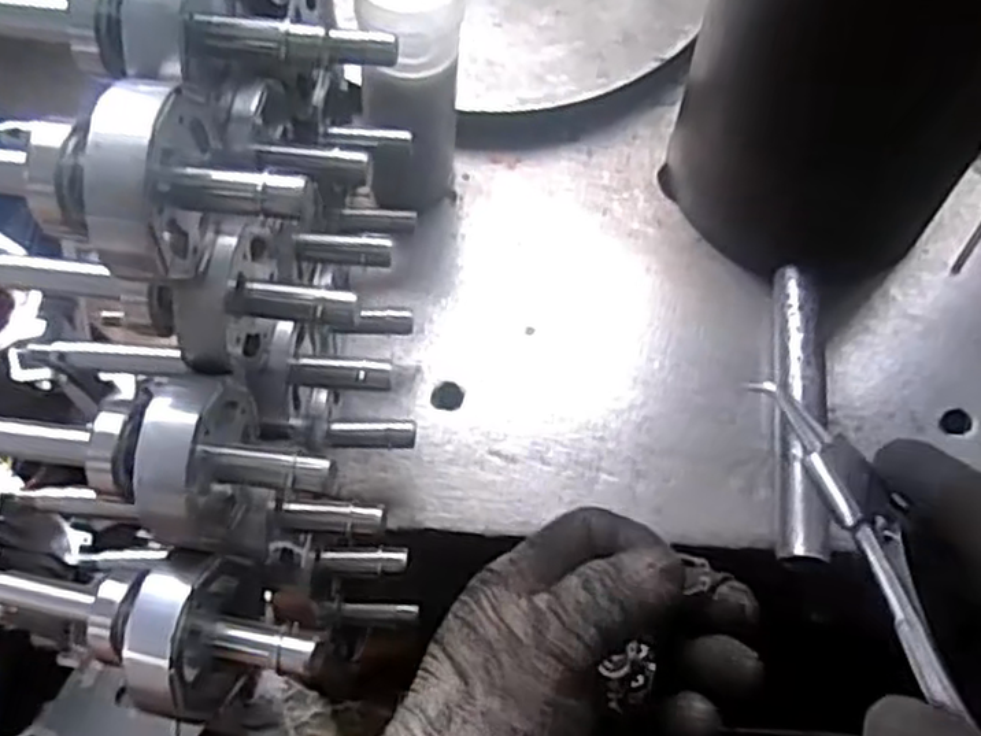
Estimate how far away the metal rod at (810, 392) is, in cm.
42.5
